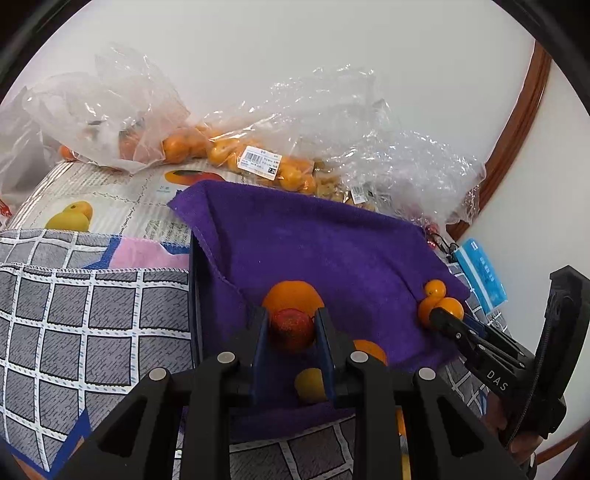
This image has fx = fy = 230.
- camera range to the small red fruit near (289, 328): 10.6 cm.
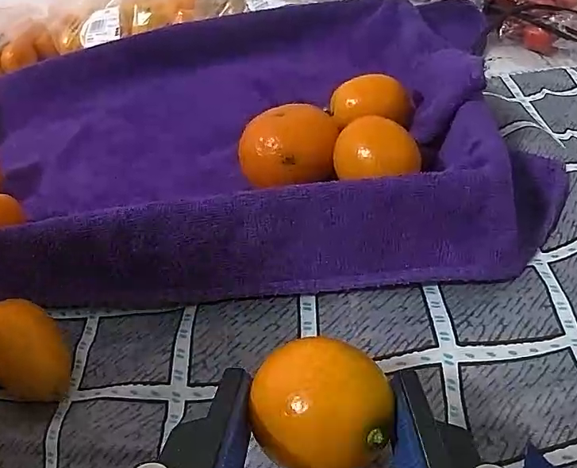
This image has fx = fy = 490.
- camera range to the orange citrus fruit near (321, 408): 9.6 cm.
